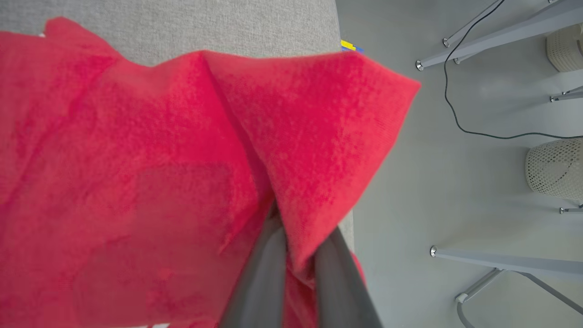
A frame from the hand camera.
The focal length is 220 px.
How far does the surface at (420, 244) lie from the point of view of this shot? [centimeters] Number only.
89.1

What's the depth to the surface at (318, 27)? [centimeters] Number only.
22.9

Taking depth into account, what's the distance between the surface at (521, 247) and the surface at (318, 27)? [centimeters] Number only.
160.0

nearer the camera? the surface at (295, 16) or the surface at (521, 247)
surface at (295, 16)

camera to the surface at (400, 292) distance pls
[centimeters] Number only.
84.0

Distance, the surface at (400, 292) to the surface at (460, 238)? [centimeters] Number only.
39.7

What's the depth to the surface at (475, 201)? [centimeters] Number only.
102.1

